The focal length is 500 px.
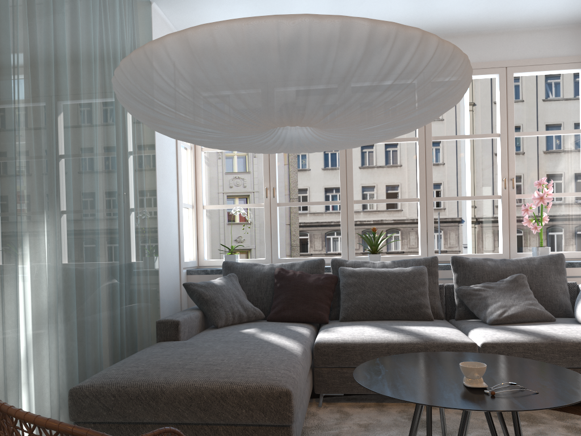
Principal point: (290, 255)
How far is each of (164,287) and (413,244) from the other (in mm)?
54964

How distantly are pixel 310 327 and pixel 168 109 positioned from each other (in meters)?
2.03

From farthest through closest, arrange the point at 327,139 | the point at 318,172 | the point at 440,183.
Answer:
the point at 318,172 > the point at 440,183 > the point at 327,139

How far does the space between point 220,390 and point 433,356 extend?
94 centimetres

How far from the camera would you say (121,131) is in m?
3.13

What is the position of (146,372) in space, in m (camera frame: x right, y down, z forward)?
(-0.65, 0.52, 2.25)

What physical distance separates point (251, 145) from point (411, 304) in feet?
5.98

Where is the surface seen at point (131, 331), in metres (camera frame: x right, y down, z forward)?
(-1.01, 0.48, 3.21)

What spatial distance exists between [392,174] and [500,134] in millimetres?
54923

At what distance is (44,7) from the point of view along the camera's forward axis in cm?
235

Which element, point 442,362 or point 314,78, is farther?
point 442,362

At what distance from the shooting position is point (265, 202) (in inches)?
179

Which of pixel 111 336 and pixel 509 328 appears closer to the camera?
pixel 111 336

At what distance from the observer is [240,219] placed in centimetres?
6278

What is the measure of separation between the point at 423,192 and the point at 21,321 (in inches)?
131

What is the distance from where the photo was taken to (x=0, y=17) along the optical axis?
204 centimetres

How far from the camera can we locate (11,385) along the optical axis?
2060 millimetres

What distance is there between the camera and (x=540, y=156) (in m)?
48.7

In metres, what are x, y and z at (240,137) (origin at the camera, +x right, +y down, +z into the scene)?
(-0.21, -0.51, 2.14)

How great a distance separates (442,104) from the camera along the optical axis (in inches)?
77.3

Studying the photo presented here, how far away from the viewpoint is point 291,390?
2.05 meters

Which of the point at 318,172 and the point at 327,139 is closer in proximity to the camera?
the point at 327,139

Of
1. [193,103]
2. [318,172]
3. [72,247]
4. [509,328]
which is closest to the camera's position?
[193,103]
